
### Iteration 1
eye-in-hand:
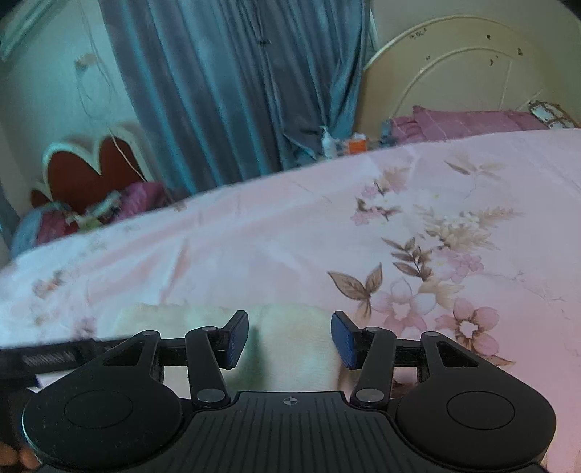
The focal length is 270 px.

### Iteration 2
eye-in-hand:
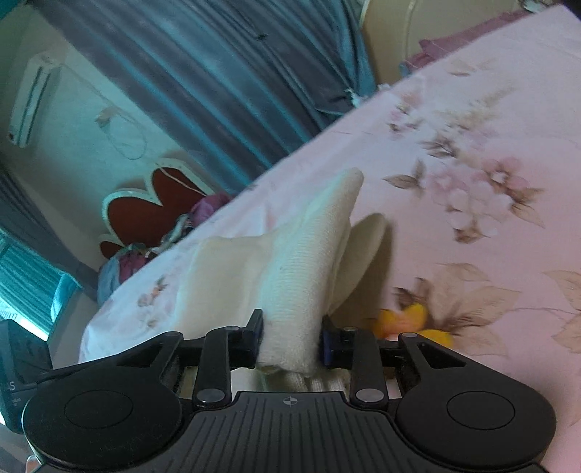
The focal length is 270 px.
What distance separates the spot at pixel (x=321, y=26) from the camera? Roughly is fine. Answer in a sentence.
The picture puts the spot at pixel (x=321, y=26) at a depth of 1009 mm.
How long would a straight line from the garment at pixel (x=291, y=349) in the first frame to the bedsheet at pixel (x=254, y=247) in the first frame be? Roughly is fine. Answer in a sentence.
The real-world distance between the garment at pixel (x=291, y=349) in the first frame and the bedsheet at pixel (x=254, y=247) in the first frame is approximately 165 mm.
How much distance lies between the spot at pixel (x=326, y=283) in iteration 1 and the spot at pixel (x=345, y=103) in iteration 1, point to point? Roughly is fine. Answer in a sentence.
A straight line from the spot at pixel (x=326, y=283) in iteration 1 to the spot at pixel (x=345, y=103) in iteration 1 would be 1238 mm long.
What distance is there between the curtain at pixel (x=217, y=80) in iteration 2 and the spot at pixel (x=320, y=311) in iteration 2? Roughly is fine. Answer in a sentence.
Taking depth into account, the curtain at pixel (x=217, y=80) in iteration 2 and the spot at pixel (x=320, y=311) in iteration 2 are 1493 mm apart.
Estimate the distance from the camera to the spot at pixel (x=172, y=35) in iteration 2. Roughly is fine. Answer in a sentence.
The spot at pixel (x=172, y=35) in iteration 2 appears at a camera distance of 991 mm.
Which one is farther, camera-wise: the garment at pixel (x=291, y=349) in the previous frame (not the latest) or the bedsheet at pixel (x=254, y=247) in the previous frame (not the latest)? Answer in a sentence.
Of the pair the garment at pixel (x=291, y=349) in the previous frame (not the latest) and the bedsheet at pixel (x=254, y=247) in the previous frame (not the latest), the one farther out is the bedsheet.
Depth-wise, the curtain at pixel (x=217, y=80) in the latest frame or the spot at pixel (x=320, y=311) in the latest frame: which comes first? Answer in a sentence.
The nearer to the camera, of the curtain at pixel (x=217, y=80) in the latest frame and the spot at pixel (x=320, y=311) in the latest frame, is the spot at pixel (x=320, y=311) in the latest frame.
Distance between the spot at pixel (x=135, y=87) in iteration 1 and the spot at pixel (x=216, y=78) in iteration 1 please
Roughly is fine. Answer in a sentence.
A straight line from the spot at pixel (x=135, y=87) in iteration 1 to the spot at pixel (x=216, y=78) in iteration 1 would be 476 mm long.
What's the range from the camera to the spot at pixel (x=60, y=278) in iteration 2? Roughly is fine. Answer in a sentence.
The depth of the spot at pixel (x=60, y=278) in iteration 2 is 2058 mm.
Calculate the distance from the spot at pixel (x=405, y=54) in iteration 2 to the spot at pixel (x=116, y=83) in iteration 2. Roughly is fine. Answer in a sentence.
The straight-line distance between the spot at pixel (x=405, y=54) in iteration 2 and the spot at pixel (x=116, y=83) in iteration 2 is 1646 mm.
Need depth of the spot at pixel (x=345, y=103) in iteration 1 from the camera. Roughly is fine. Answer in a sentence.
Along the camera's viewing axis, the spot at pixel (x=345, y=103) in iteration 1 is 1180 mm out.
